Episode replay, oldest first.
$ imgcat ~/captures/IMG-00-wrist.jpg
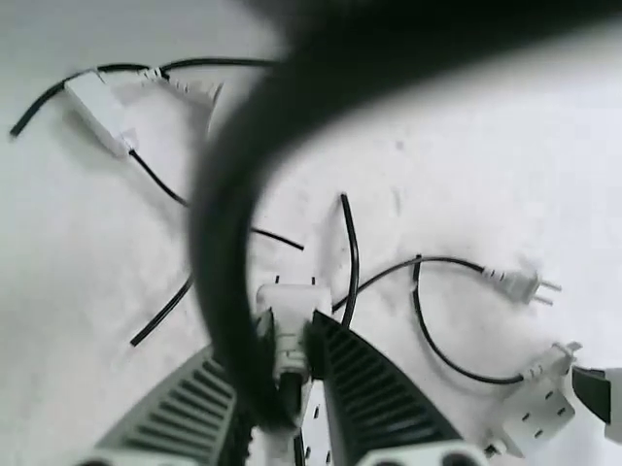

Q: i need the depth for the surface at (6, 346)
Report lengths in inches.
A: 10.2
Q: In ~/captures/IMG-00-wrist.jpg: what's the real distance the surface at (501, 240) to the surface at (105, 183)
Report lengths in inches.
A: 10.8
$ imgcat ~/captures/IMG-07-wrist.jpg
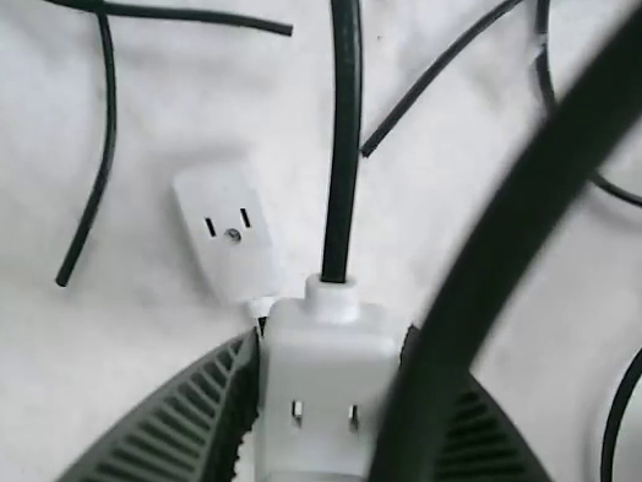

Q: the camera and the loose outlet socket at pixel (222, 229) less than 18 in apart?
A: yes
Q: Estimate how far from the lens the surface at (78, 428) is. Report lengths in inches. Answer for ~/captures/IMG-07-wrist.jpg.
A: 8.9
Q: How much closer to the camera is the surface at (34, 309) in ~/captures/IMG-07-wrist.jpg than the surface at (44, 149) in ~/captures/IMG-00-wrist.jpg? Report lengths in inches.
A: 3.3
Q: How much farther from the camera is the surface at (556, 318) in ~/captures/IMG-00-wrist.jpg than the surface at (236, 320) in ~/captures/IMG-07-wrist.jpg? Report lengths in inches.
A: 3.2
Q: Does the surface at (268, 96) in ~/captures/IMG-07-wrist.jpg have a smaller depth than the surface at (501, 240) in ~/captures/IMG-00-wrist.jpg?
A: yes
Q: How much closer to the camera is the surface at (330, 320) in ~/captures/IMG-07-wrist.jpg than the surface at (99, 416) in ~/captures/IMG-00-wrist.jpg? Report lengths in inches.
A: 5.4
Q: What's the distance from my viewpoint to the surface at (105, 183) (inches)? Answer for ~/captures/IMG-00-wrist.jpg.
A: 11.6
